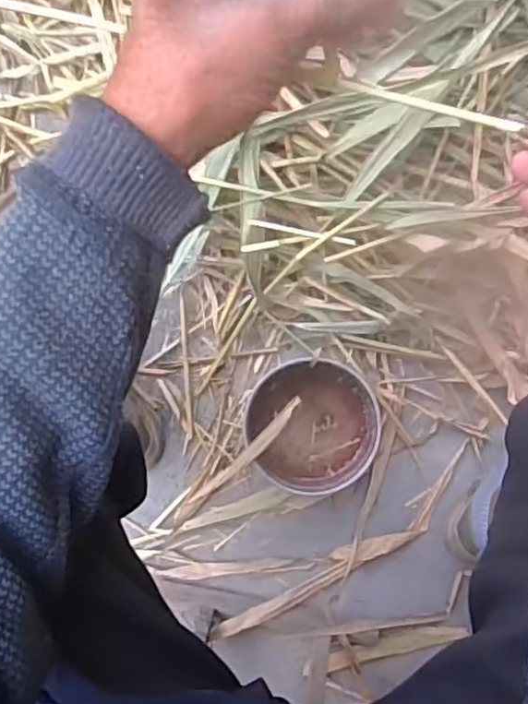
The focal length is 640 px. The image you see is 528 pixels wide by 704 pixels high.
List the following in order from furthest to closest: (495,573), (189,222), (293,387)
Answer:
(293,387) > (495,573) > (189,222)

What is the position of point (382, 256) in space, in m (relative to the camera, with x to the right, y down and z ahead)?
(0.145, -0.110, 0.775)

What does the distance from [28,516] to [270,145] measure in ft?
1.711

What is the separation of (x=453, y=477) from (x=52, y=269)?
665 millimetres

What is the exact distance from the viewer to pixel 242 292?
80.1cm

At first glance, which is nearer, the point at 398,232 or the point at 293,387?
the point at 398,232

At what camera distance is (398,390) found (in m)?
0.804

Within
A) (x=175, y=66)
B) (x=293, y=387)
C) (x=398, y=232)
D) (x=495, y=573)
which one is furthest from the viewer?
(x=293, y=387)

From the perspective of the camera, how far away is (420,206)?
27.69 inches

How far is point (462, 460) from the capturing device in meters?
0.803

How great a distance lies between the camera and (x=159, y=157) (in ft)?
0.874

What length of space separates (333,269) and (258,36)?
51.1 cm

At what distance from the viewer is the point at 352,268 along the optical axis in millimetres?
756

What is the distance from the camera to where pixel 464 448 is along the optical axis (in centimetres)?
80.1

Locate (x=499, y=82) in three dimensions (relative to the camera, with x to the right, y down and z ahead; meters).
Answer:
(0.242, -0.270, 0.671)

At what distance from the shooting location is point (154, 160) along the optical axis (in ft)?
0.874

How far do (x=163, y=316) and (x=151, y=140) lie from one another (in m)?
0.577

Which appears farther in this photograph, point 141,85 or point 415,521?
point 415,521

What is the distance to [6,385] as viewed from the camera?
27.3 cm

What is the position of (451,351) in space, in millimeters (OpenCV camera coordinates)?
(231, 2, 770)

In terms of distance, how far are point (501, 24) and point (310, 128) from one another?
0.662 feet

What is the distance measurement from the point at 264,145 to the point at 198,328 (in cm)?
23.9
